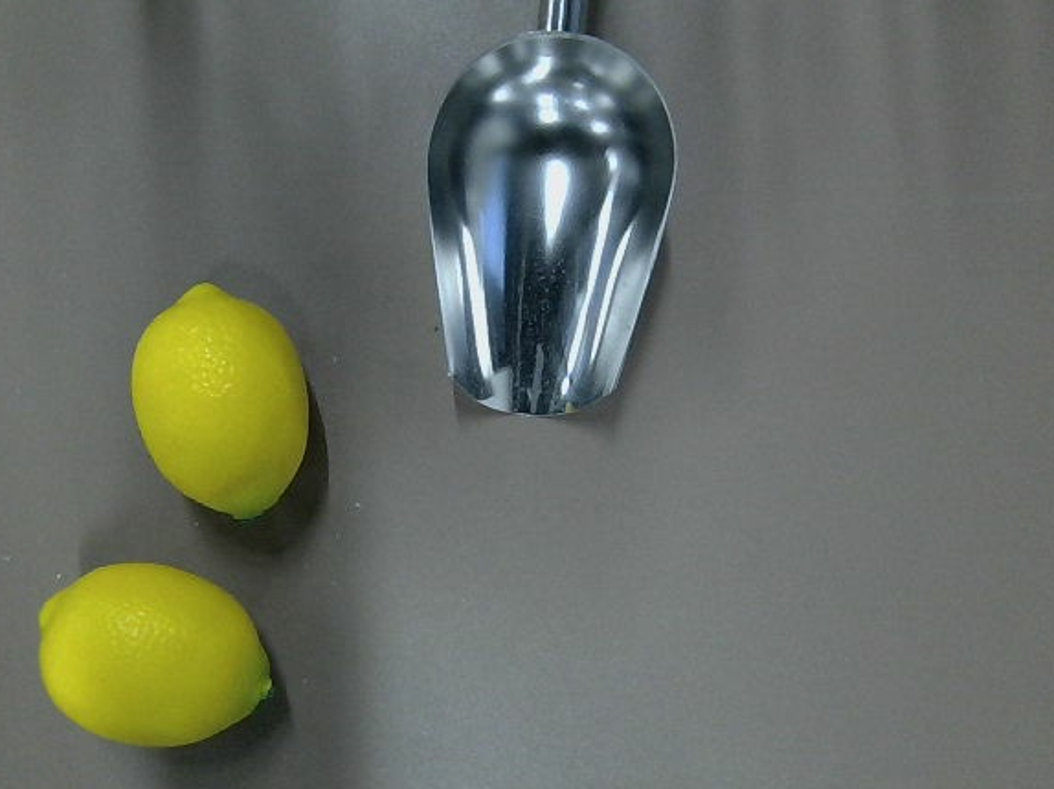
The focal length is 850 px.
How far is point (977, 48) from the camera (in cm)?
36.9
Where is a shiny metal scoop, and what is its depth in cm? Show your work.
Position in the image: (553, 160)
Endpoints: (430, 200), (669, 200)
Apparent size = 669 - 430 = 239 px
Physical size ≈ 9.6 cm
Distance = focal length * physical size / apparent size = 850 * 9.6 / 239 = 34.1 cm
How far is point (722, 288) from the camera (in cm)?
37.2
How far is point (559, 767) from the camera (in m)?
0.372
